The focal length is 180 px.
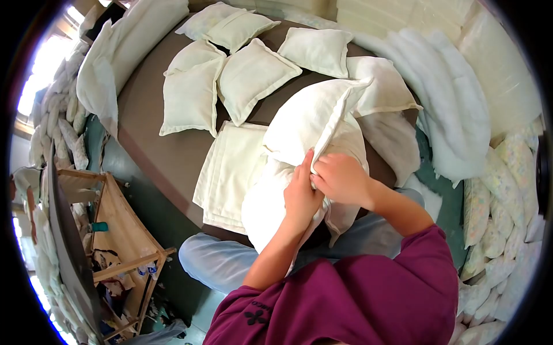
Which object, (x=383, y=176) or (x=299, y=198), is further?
(x=383, y=176)

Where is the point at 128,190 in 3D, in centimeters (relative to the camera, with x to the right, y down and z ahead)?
(-126.8, 12.0, 106.4)

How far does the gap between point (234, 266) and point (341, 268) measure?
1.037 ft

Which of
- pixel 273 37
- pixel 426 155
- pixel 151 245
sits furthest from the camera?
pixel 426 155

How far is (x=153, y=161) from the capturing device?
67.2 centimetres

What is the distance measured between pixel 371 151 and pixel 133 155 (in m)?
1.18

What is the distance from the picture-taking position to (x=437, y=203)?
866 millimetres

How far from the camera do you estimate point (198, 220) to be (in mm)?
658

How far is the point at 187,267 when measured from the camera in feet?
1.58

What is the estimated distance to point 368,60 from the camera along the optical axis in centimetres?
52.3

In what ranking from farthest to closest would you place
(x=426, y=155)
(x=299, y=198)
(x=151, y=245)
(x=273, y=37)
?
1. (x=426, y=155)
2. (x=151, y=245)
3. (x=273, y=37)
4. (x=299, y=198)

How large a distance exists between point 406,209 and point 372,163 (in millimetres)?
390

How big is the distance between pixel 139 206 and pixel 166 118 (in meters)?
0.92

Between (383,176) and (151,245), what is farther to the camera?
(151,245)

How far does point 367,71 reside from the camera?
20.15 inches

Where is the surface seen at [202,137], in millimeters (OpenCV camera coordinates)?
(-324, -163, 680)

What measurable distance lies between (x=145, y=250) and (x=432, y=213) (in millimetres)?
1907

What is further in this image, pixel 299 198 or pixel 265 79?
pixel 265 79

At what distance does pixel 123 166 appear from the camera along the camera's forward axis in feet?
3.54

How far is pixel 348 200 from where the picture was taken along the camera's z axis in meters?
0.29

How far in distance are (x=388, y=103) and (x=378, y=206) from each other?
1.590ft

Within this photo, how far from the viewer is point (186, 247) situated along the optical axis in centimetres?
50.3

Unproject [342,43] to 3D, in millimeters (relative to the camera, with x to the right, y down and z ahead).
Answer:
(275, -581, 576)
